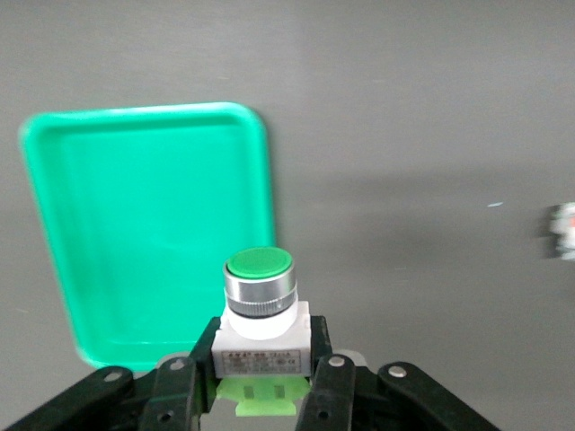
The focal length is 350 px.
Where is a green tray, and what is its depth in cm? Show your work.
Pixel: (153, 193)
Opposite edges: (49, 245), (272, 228)
Apparent size = √((272 − 49)² + (245 − 228)²) = 224 px
Physical size ≈ 26.6 cm
Depth = focal length × physical size / apparent size = 350 × 26.6 / 224 = 41.6 cm
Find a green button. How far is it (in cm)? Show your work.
Pixel: (260, 262)
Opposite edges: (227, 263), (291, 263)
Apparent size = 291 − 227 = 64 px
Physical size ≈ 2.5 cm
Depth = focal length × physical size / apparent size = 350 × 2.5 / 64 = 13.7 cm
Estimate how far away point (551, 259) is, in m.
0.422
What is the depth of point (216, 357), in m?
0.134
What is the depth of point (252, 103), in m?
0.383
